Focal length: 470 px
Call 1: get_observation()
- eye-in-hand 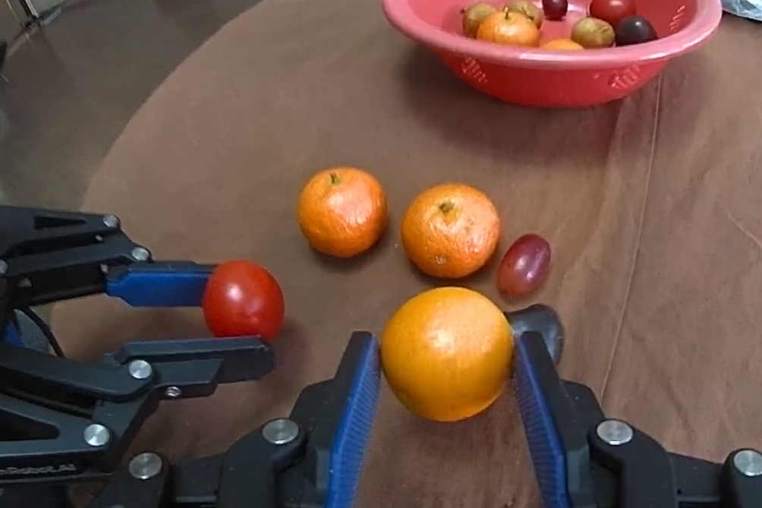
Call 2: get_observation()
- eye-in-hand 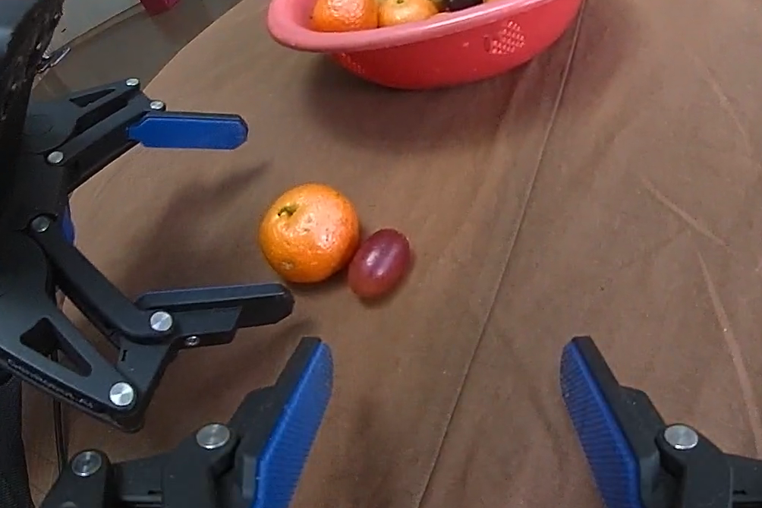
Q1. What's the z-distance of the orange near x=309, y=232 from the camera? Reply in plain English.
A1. Close to 16.0 centimetres.

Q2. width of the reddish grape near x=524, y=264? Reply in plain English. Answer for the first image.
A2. It measures about 1.9 centimetres.

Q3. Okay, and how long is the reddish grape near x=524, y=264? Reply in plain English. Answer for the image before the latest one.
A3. Best guess, 2.8 centimetres.

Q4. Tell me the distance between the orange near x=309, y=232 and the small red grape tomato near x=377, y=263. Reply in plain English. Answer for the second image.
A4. Estimated: 2.7 centimetres.

